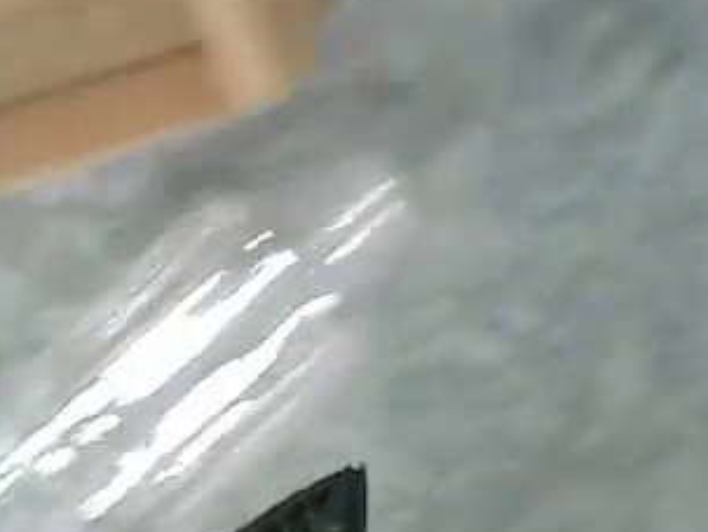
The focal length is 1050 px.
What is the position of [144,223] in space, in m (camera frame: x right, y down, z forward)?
(-0.040, -0.008, 0.211)

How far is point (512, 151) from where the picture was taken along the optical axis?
0.19 meters

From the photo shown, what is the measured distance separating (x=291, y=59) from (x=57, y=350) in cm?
9.9

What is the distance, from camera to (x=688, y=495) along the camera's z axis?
0.22 metres

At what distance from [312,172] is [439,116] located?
26 millimetres

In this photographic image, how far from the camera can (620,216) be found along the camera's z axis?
0.641 feet

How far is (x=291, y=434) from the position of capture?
22.8cm

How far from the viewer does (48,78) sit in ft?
0.66

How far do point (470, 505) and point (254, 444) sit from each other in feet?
0.16

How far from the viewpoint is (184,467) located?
0.24 m

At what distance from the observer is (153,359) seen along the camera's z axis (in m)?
0.23

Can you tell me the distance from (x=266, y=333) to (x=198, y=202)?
0.099ft

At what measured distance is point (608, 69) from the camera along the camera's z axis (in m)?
0.18

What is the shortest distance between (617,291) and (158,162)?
91mm

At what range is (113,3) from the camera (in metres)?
0.19

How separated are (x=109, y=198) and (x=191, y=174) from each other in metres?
0.02

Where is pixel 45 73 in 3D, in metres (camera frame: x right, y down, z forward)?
(-0.055, -0.034, 0.202)

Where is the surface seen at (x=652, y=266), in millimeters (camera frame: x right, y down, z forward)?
(57, 0, 199)
